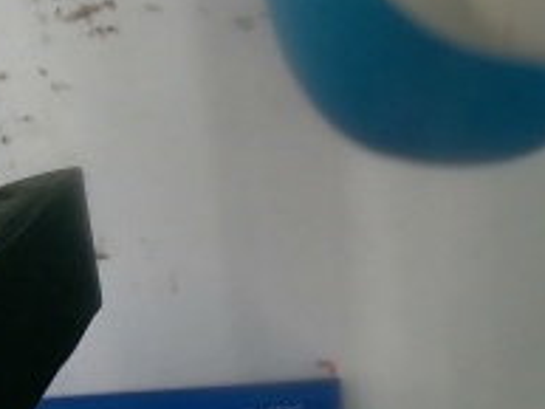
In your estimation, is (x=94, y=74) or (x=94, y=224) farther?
(x=94, y=224)

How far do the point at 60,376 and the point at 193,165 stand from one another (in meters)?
0.147

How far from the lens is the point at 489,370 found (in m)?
0.328

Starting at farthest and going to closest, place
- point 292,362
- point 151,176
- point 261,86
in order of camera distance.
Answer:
point 292,362 > point 151,176 > point 261,86

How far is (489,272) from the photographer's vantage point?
31.1 centimetres

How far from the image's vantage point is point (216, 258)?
0.326m

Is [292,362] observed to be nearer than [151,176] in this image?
No

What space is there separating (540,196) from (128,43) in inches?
8.53

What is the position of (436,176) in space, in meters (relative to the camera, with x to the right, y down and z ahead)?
(0.082, -0.014, 0.299)

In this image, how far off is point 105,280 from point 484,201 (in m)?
0.202

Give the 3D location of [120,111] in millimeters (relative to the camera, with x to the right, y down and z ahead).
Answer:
(-75, -47, 309)

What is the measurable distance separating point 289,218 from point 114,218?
0.091 meters

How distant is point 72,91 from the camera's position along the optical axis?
0.309m

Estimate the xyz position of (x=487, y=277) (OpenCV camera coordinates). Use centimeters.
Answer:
(11.2, 3.8, 31.2)

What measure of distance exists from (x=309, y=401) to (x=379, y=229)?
0.316ft

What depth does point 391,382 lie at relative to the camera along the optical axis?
1.105 feet

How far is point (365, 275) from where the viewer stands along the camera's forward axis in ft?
1.049

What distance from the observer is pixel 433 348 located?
0.328 m

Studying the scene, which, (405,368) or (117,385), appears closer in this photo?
(405,368)

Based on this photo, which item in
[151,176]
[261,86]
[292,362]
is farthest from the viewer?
[292,362]

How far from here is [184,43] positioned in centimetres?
29.5

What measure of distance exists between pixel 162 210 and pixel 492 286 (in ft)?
0.578

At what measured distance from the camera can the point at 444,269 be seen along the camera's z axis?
314 millimetres
